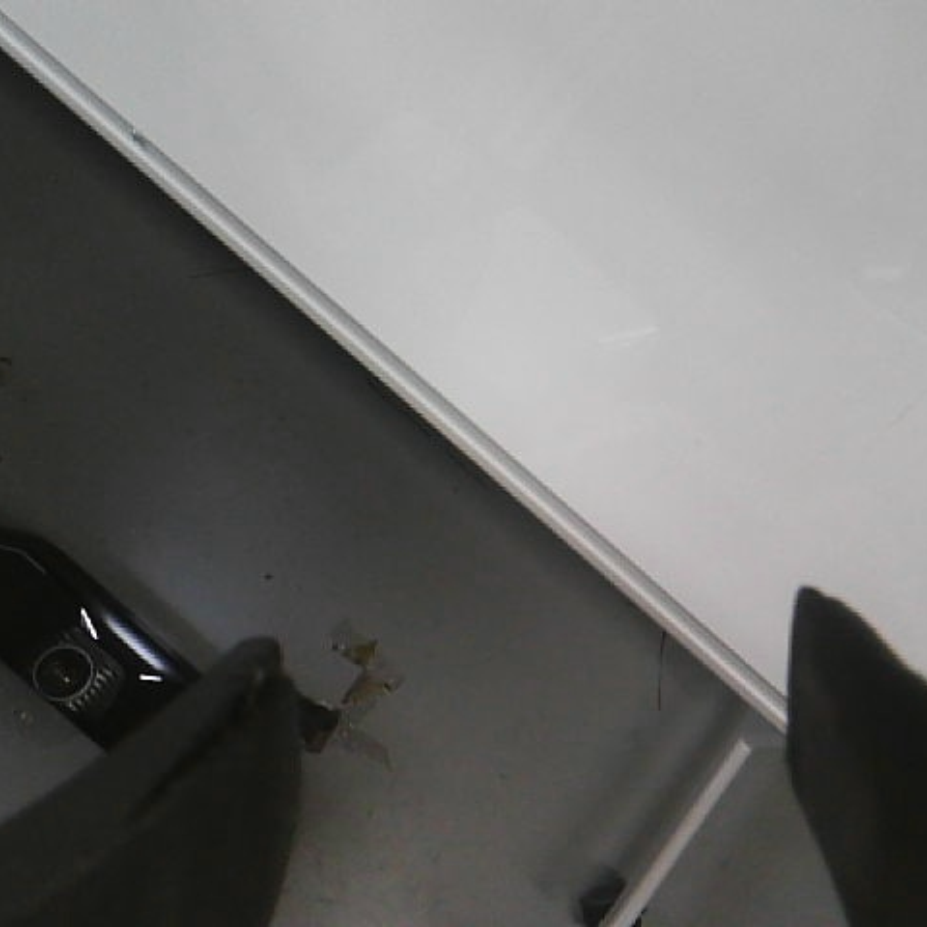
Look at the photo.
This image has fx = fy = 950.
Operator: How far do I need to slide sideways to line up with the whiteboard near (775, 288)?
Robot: Right 3.5 inches.
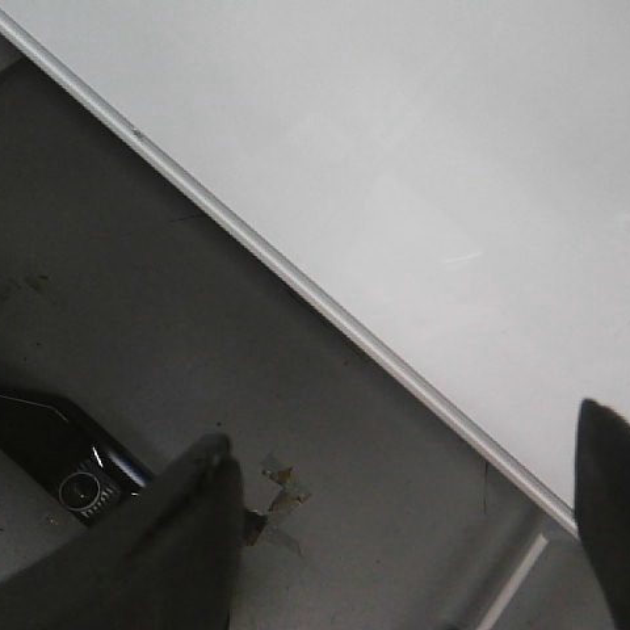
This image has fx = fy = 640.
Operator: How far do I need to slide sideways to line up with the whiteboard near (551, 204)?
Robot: Right 3.2 inches.
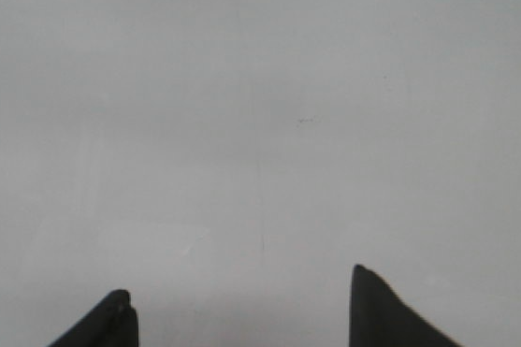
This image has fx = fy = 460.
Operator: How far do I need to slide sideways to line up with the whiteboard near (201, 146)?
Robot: Left 1.1 inches.
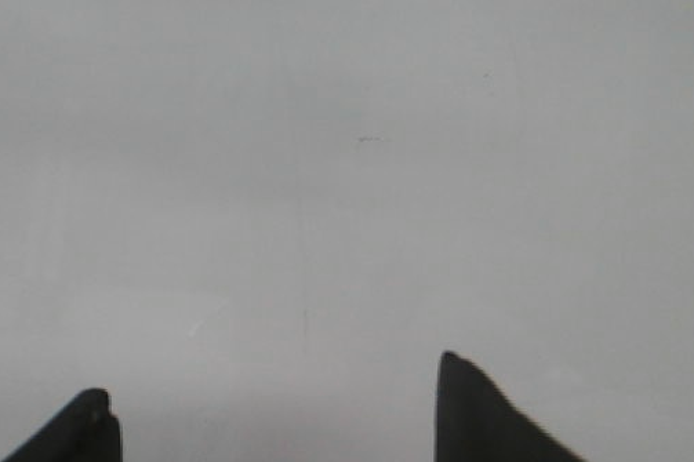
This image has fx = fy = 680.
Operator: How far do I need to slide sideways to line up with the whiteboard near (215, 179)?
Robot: Left 1.1 inches.
